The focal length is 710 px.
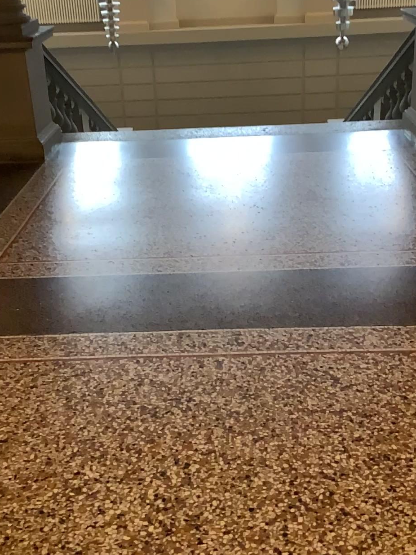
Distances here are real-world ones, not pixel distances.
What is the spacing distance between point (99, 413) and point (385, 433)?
0.94 m

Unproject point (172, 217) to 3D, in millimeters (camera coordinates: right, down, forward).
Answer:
(-199, -341, 4058)

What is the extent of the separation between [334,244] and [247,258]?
0.47 meters

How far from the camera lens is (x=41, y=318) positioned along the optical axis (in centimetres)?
305

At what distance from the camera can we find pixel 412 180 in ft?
14.5

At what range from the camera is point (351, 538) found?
1.92 meters

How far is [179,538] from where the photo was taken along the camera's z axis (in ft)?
6.40

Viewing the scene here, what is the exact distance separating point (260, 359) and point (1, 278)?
1420 mm

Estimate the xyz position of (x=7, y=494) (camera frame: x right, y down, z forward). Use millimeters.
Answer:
(-577, 622, 2120)

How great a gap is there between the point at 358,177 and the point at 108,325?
2.22 m

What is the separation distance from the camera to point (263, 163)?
4.86 meters

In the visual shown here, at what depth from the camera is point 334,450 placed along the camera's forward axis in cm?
223

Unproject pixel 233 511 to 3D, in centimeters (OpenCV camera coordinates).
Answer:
(7, 64, 203)

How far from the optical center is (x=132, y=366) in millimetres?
2701

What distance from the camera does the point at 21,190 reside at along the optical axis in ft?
15.3

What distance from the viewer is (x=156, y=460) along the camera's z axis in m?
2.23

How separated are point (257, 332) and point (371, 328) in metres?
0.45
